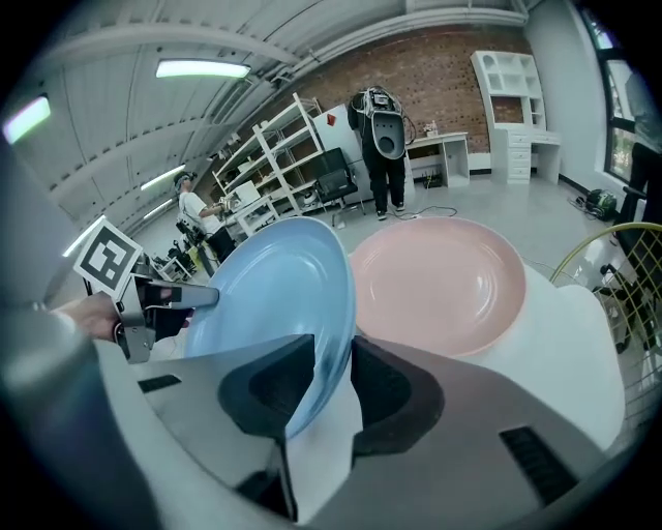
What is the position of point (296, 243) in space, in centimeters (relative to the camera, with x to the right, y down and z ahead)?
(-3.8, -1.6, 15.9)

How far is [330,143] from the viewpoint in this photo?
1.999 m

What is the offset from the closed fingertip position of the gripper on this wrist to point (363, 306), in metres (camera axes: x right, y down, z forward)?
(0.046, 0.008, 0.090)

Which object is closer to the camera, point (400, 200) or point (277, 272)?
point (277, 272)

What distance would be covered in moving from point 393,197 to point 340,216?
2.859 ft

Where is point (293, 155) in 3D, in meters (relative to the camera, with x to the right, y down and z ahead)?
(-0.821, -2.138, 2.839)

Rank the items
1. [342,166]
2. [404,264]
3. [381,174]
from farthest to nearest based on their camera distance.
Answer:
[342,166] > [381,174] > [404,264]

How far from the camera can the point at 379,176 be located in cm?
153.0

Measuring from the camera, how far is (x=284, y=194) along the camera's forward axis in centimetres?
287.1

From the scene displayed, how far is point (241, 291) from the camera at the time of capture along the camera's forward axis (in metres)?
0.163

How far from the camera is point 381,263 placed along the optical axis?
0.257m

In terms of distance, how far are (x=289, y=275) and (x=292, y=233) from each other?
0.045 metres

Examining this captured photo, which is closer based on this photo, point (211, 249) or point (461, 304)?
point (461, 304)

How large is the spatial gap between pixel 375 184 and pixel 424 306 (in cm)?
171.2

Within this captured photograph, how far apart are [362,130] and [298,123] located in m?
1.943

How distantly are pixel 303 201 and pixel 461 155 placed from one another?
2902mm

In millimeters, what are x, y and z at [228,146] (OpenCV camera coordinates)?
(-2799, -3017, 3180)

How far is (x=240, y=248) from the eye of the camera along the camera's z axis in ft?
0.572

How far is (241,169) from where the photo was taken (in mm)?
2839

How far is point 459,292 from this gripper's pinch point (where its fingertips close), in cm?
17.7

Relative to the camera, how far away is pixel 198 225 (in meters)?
1.349

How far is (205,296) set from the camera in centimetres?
18.3

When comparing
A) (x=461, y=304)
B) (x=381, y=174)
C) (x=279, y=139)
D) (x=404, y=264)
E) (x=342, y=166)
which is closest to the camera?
(x=461, y=304)

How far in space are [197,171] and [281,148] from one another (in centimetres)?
382.9

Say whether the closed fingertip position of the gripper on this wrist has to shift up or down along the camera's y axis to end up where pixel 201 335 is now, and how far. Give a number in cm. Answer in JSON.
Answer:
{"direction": "down", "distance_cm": 5.9}

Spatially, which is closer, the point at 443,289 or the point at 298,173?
the point at 443,289

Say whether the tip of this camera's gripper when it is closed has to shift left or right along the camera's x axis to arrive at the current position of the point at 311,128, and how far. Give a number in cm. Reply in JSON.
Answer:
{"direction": "left", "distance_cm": 30.4}
